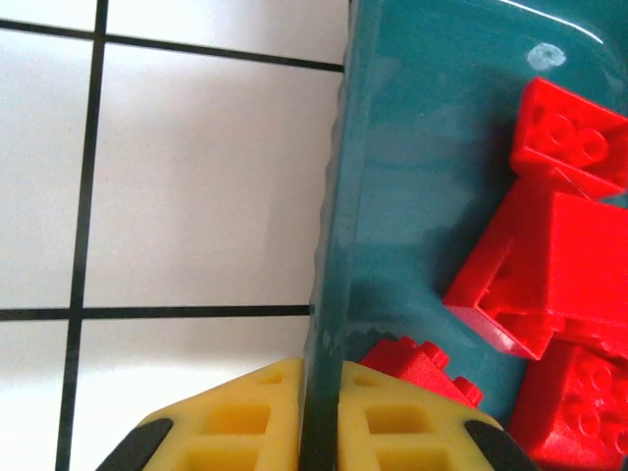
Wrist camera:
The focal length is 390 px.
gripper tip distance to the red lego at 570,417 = 0.10 meters
